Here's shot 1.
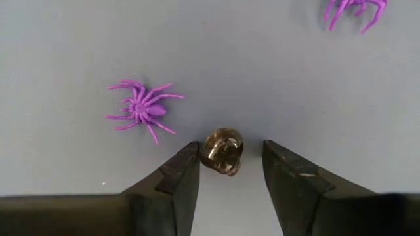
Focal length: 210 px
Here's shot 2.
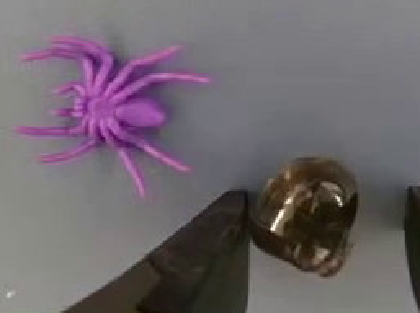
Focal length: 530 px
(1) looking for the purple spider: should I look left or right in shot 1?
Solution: left
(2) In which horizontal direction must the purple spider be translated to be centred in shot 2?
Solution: right
